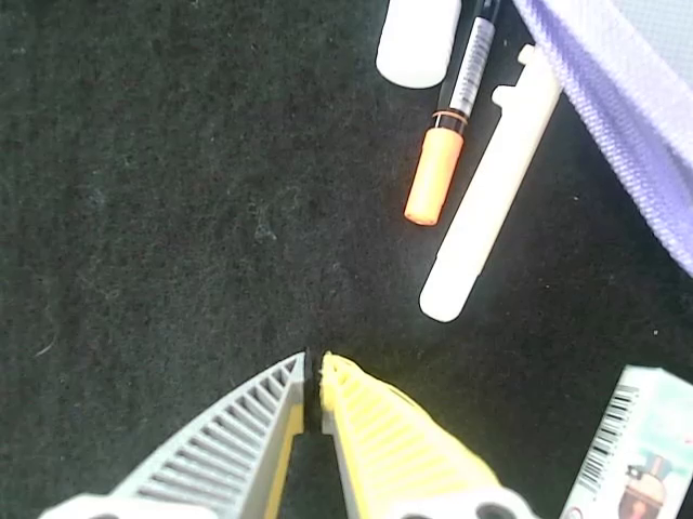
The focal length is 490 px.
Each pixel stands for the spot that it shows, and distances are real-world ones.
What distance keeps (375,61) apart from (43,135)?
0.346 ft

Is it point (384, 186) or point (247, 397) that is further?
point (384, 186)

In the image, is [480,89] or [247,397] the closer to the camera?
[247,397]

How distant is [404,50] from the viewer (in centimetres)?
15.1

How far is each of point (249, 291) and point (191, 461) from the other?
68mm

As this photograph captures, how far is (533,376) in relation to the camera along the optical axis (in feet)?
0.48

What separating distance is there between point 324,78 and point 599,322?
11.3 cm

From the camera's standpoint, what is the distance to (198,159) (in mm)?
153

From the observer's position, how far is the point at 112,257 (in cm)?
14.9

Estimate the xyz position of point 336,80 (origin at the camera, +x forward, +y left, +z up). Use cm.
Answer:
(15.6, 0.0, 5.5)

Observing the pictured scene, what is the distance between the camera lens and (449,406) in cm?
14.6

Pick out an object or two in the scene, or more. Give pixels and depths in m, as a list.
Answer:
- white stick [493,184]: 0.143 m
- orange pen [435,180]: 0.147 m
- small box [639,454]: 0.137 m
- white tube [416,38]: 0.150 m
- pouch [617,107]: 0.144 m

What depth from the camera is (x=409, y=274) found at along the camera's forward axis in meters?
0.15

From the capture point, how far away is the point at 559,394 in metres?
0.15

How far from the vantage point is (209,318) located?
0.15m

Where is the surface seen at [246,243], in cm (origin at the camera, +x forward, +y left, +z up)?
(15.0, 2.7, 0.3)
